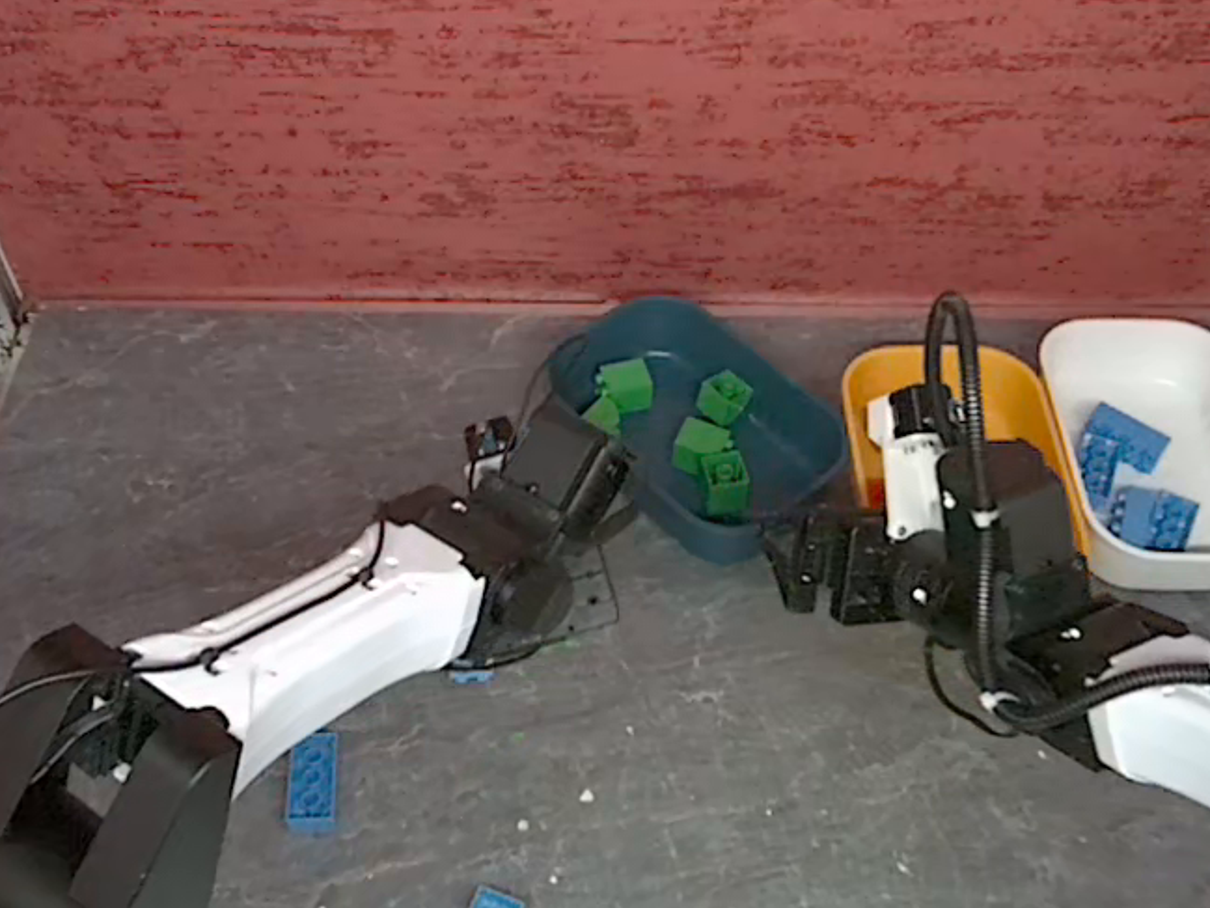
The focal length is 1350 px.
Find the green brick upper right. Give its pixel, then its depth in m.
(701, 446), 1.106 m
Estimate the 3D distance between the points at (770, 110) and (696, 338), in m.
0.20
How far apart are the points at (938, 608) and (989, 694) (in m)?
0.10
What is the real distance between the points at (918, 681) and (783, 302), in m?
0.41
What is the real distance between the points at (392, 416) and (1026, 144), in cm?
57.9
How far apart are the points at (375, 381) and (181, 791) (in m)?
0.75
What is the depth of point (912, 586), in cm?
79.2
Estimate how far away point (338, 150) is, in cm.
113.4
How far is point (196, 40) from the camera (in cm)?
105.3
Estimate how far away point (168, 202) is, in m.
1.18
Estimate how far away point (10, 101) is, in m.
1.10
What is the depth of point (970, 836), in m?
0.93
